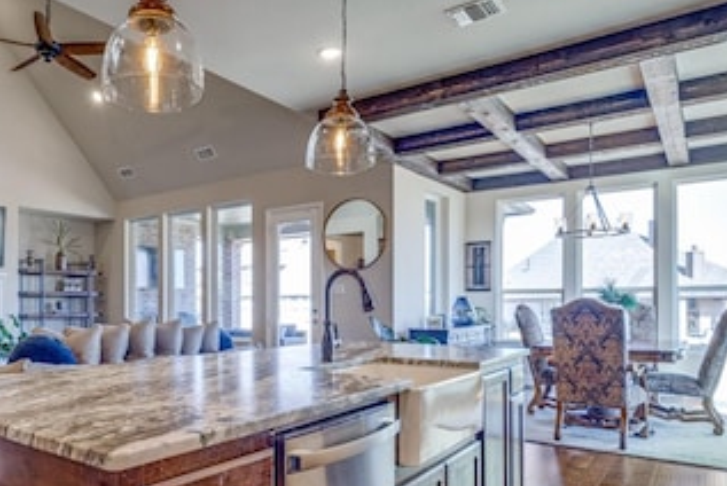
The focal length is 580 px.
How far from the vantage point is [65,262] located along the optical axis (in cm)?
889

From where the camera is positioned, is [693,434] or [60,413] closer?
[60,413]

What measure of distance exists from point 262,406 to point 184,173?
7424 millimetres

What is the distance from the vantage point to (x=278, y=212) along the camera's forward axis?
768cm

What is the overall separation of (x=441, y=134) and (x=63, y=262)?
6180 millimetres

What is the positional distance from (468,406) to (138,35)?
197 cm

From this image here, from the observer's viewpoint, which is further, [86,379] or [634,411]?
[634,411]

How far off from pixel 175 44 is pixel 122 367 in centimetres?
131

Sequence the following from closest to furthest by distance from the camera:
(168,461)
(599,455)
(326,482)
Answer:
(168,461) < (326,482) < (599,455)

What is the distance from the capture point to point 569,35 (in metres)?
4.66

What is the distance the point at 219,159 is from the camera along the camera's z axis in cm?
781

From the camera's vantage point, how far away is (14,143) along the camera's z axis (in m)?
7.81

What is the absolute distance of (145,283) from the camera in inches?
360

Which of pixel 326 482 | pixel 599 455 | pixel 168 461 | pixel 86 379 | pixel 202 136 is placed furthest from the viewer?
pixel 202 136

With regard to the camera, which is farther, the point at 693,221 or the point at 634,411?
the point at 693,221

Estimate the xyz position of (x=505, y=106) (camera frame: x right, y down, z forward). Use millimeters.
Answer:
(1209, -1235, 6154)

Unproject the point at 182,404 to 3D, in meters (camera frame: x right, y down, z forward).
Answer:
(-0.46, 0.41, 1.37)

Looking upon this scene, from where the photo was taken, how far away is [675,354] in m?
5.45

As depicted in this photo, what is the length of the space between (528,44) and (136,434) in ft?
14.4

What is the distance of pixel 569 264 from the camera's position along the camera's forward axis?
8.37 metres

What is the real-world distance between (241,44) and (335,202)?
3.21m

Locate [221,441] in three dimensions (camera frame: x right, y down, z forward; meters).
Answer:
(-0.29, 0.40, 1.11)

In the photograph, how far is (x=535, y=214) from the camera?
8.76 metres
